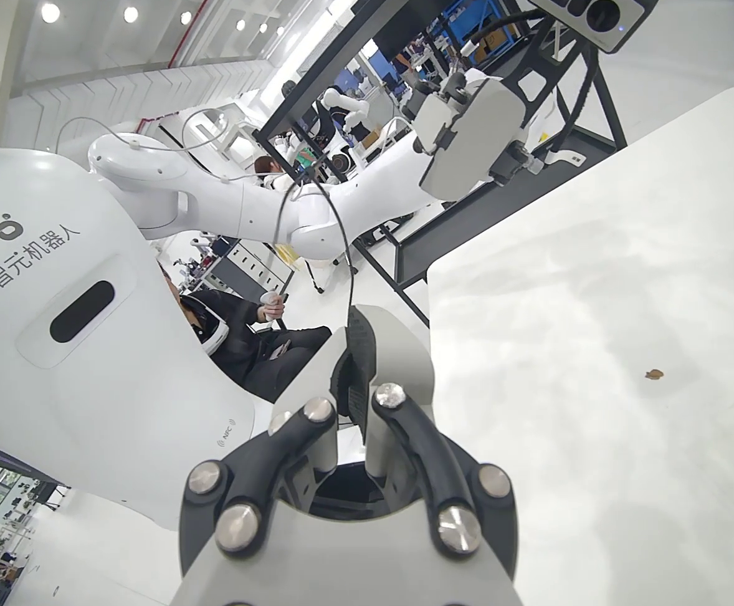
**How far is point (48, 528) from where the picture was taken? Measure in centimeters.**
224.7 centimeters.

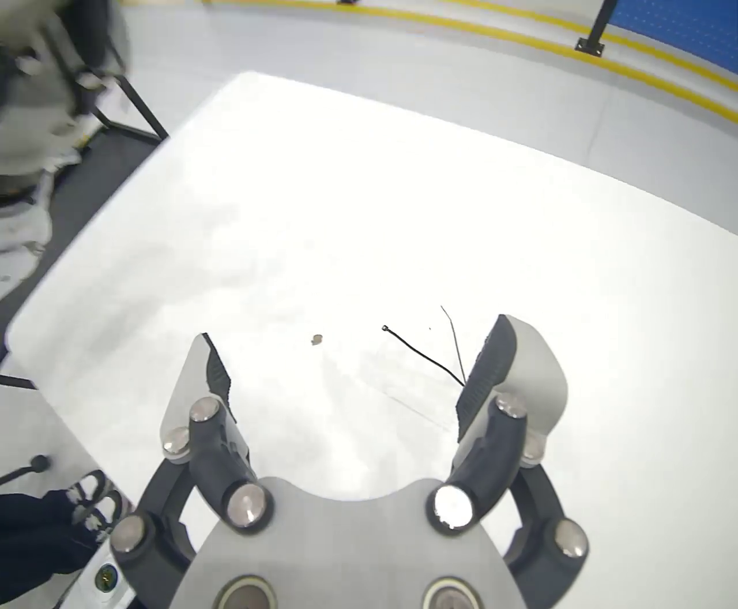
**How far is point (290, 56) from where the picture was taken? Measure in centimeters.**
164.5 centimeters.

